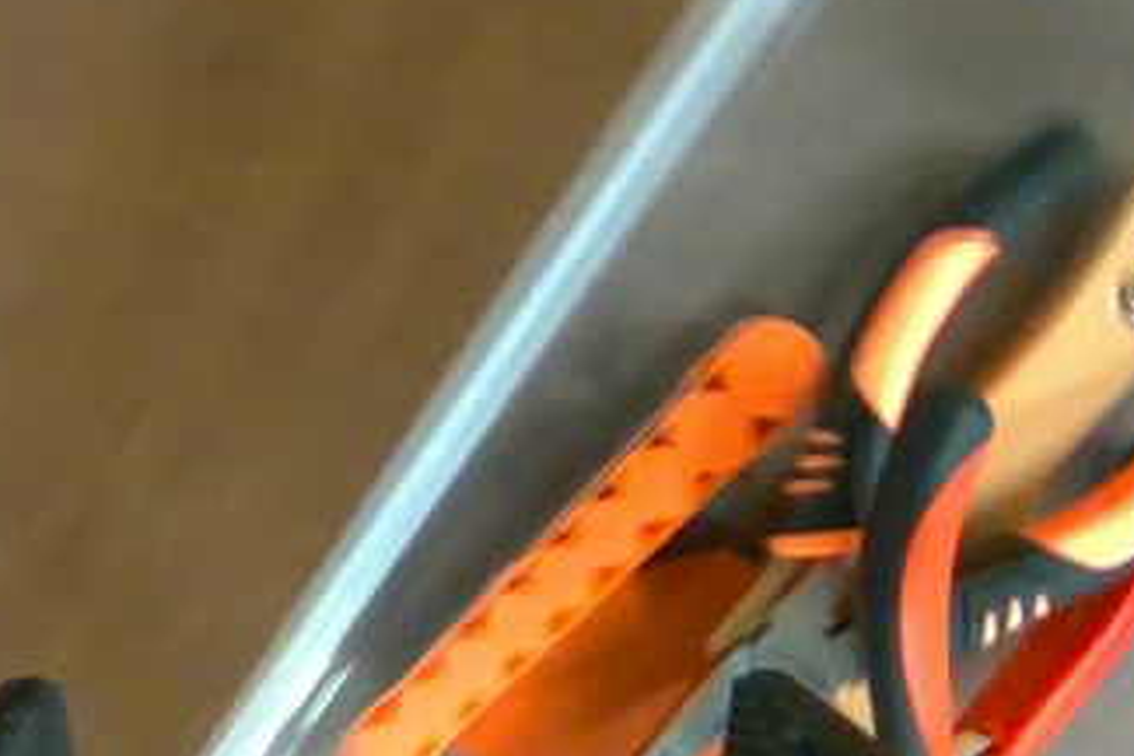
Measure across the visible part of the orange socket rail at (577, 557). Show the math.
True size ≈ 1.6 cm
Edge pixels: (549, 529), (608, 589)
Size in the image = √((608 - 549)² + (589 - 529)²) = 84 px
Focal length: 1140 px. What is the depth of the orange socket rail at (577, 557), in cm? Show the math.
Distance from the camera = focal length · true size / size in the image = 1140 · 1.6 / 84 = 21.7 cm
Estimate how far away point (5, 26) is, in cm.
24.9
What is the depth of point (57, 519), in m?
0.259
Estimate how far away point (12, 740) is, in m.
0.081
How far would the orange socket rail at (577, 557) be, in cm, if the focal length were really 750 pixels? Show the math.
Distance from the camera = focal length · true size / size in the image = 750 · 1.6 / 84 = 14.3 cm
